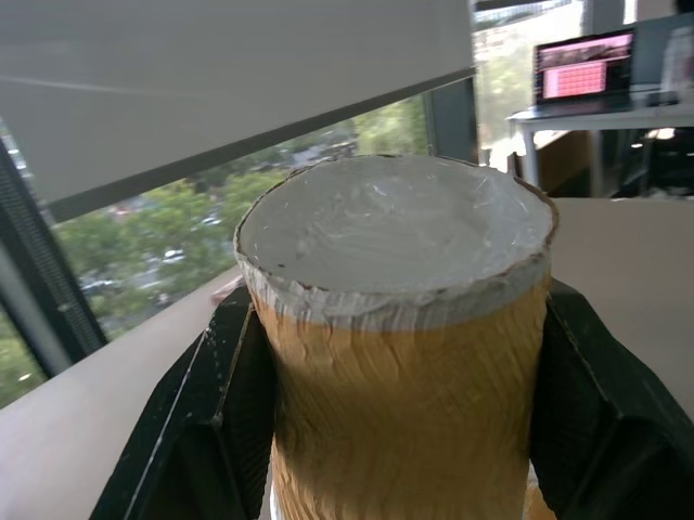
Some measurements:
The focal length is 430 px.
> ok so the surface at (556, 317) and the surface at (20, 259), which one is further away from the camera in this shot
Use a full sentence.
Between the surface at (556, 317) and the surface at (20, 259), the object deeper in the scene is the surface at (20, 259).
> which is nearer, the surface at (53, 304) or the surface at (466, 444)
Use a full sentence.
For the surface at (53, 304) versus the surface at (466, 444), closer to the camera is the surface at (466, 444).
> Can you tell how far the surface at (498, 368) is from the camera? A rough figure will do. Use a full sentence.
The distance between the lens and the surface at (498, 368) is 0.06 m.
